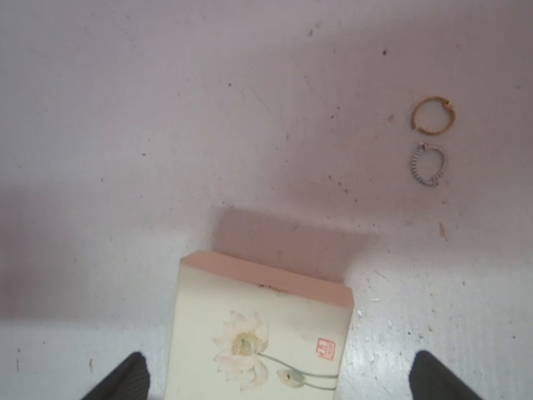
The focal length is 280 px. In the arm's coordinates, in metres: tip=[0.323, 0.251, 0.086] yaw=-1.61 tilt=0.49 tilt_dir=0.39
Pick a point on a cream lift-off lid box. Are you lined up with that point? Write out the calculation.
Cream lift-off lid box: pixel (259, 348)
Going straight down, the gripper lands at: (300, 318)
Error right in the picture ≈ -0.021 m
Error up in the picture ≈ -0.017 m
Picture right, in the arm's axes = (cos(yaw), sin(yaw)) = (cos(-1.61), sin(-1.61)) = (-0.039, -0.999)
Picture up, in the arm's axes = (-sin(yaw), cos(yaw)) = (0.999, -0.039)
Move = error right × picture right + error up × picture up = -0.021 × (-0.039, -0.999) + (-0.017) × (0.999, -0.039) = (-0.016, 0.022) m
Target = tip + move = (0.323, 0.251) + (-0.016, 0.022) = (0.307, 0.273) m
Distance to move = √((-0.016)² + 0.022²) = 0.027 m
Lined up (within 0.02 m)? 0.027 ≥ 0.02, so no
